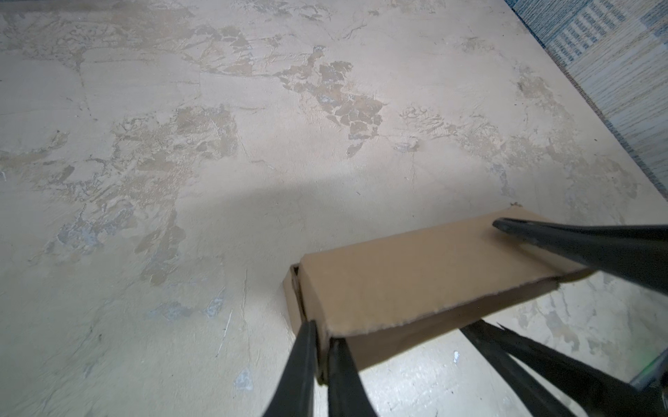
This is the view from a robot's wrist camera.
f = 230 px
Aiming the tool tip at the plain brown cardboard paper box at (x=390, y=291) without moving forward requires 3.0 cm right and 1.2 cm up.
